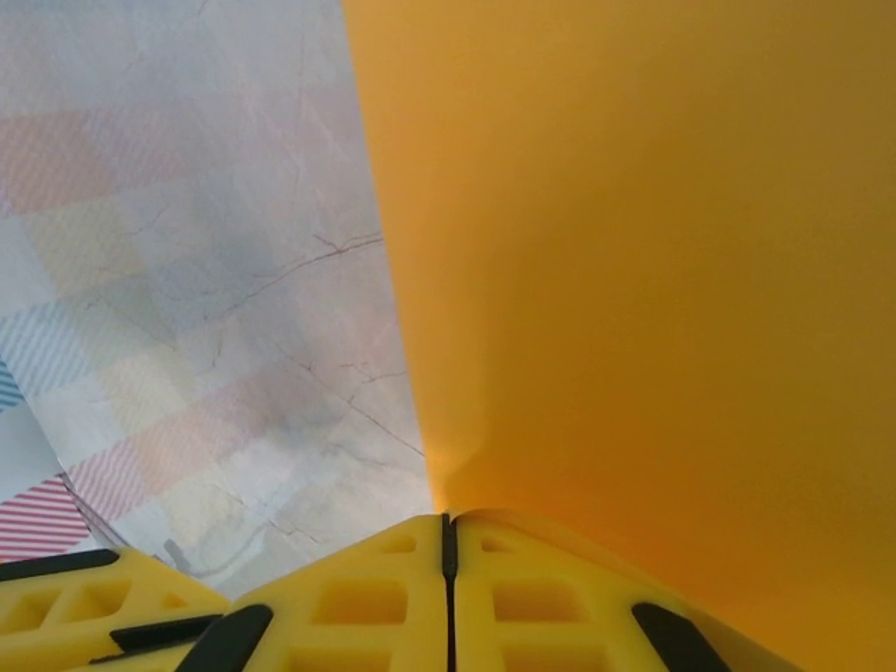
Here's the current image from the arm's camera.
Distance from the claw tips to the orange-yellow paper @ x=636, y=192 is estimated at 6.3 cm.
